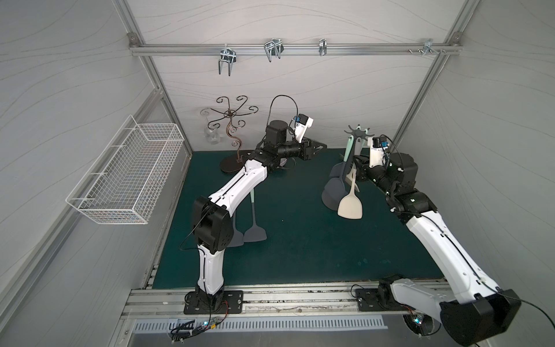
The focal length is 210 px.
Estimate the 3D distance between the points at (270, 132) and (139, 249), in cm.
69.2
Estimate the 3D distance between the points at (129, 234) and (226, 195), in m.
0.47
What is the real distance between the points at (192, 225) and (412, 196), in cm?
56.1
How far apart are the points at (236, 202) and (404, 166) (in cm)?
42.5
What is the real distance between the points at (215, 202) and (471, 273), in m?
0.55
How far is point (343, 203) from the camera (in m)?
0.82
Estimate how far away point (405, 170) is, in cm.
51.3
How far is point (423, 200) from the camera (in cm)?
52.0
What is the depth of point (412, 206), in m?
0.51
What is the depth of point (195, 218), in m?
0.52
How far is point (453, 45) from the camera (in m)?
0.79
